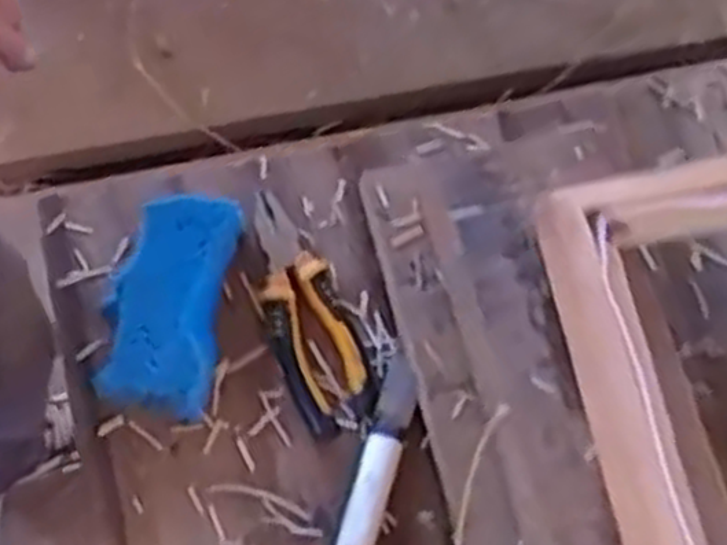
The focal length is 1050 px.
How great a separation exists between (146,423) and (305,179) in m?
0.195

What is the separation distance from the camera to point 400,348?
67.6 centimetres

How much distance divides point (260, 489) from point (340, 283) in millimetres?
142

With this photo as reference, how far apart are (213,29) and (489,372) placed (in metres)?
0.936

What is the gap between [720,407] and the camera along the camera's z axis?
713 millimetres

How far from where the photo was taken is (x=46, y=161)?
1.376 metres

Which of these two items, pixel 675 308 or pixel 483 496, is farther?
pixel 675 308

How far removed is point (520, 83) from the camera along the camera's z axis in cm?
140.3

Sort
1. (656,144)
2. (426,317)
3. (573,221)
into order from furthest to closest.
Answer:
(656,144)
(426,317)
(573,221)

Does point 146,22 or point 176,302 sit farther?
point 146,22

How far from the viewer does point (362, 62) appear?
1.433 m

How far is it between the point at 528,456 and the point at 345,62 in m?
0.912

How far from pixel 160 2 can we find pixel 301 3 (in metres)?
0.196

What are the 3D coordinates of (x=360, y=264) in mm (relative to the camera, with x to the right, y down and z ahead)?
(-3, -5, 691)

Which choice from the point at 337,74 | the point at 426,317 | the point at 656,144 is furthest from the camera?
the point at 337,74

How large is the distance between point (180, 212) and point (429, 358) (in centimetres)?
17.8

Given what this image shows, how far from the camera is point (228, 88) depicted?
1.417 m

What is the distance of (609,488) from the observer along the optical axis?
59.6 cm

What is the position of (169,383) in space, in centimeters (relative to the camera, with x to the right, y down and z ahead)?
(-11.5, 6.6, 61.3)

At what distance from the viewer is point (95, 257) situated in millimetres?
670

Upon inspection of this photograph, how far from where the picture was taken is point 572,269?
0.610 meters

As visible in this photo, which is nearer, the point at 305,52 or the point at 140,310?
the point at 140,310

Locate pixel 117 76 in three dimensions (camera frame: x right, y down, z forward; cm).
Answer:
(-33.8, -26.9, 141.8)
